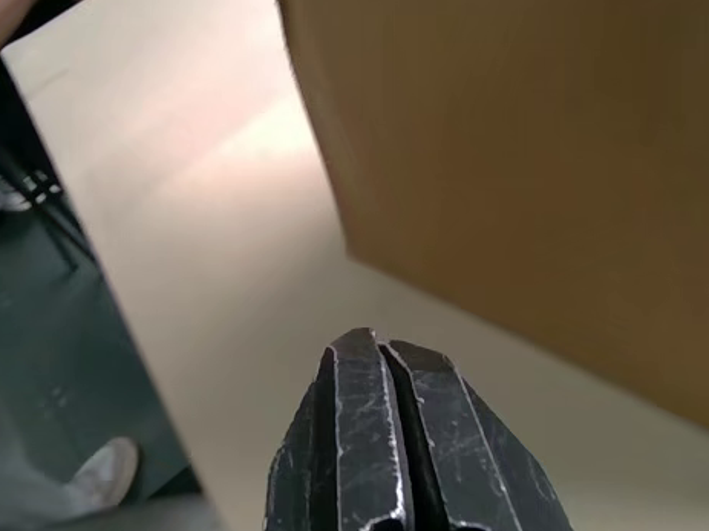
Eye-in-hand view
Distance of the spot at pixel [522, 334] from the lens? 0.201 m
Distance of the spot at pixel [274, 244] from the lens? 0.265 m
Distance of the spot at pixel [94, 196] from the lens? 0.332 m
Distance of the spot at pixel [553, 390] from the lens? 0.189 m
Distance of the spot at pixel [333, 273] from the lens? 0.244 m
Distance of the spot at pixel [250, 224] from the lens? 0.278 m
